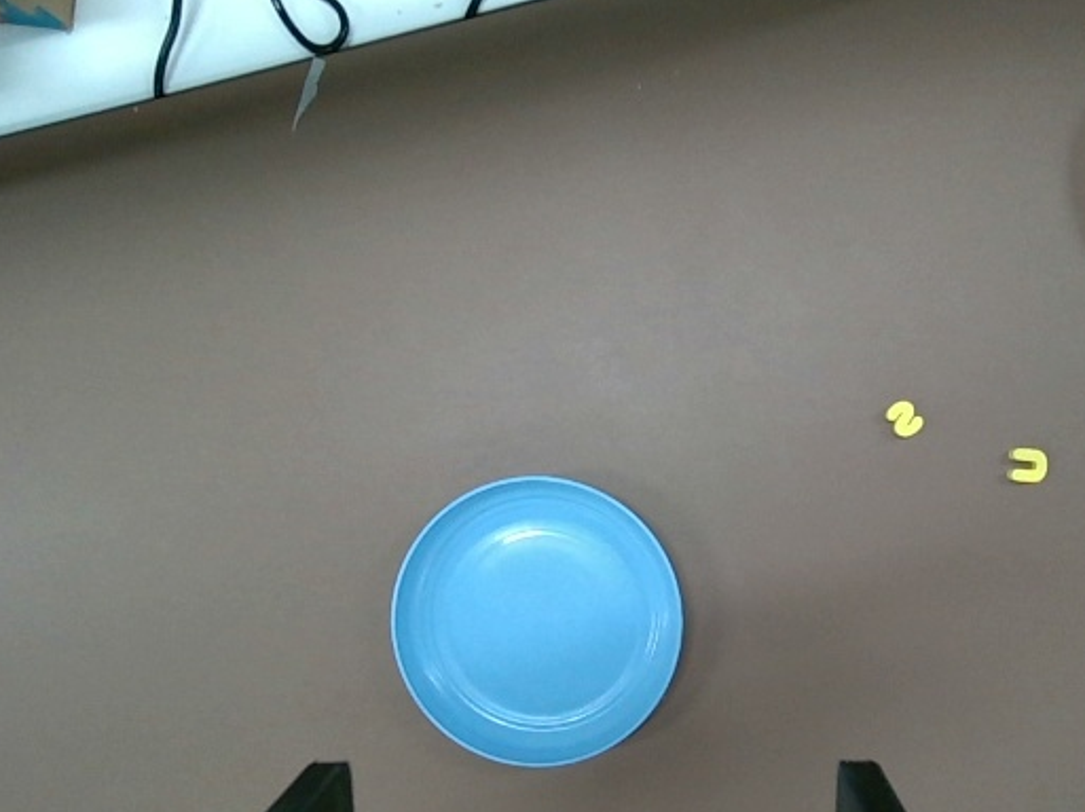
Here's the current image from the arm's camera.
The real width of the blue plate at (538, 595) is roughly 19.8 cm.
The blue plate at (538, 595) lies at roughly 57.1 cm from the camera.
